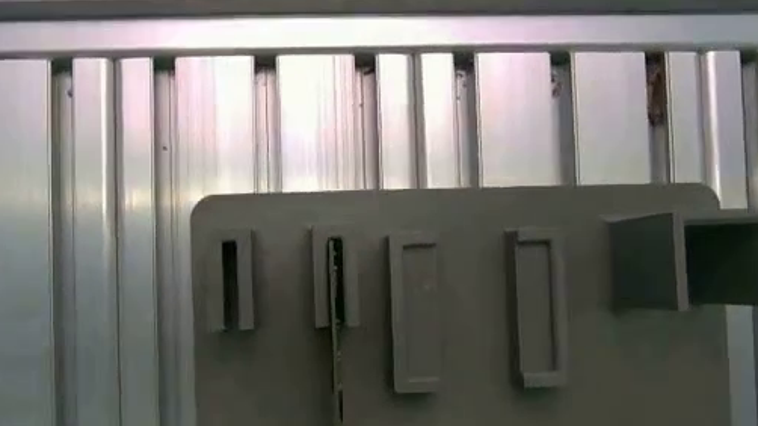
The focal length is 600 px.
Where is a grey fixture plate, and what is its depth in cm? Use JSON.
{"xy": [474, 414], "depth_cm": 22.6}
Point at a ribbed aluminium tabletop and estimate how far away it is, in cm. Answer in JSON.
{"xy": [5, 339], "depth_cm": 23.0}
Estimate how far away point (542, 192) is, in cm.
23.1
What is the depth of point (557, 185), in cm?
23.2
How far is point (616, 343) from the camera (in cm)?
23.0
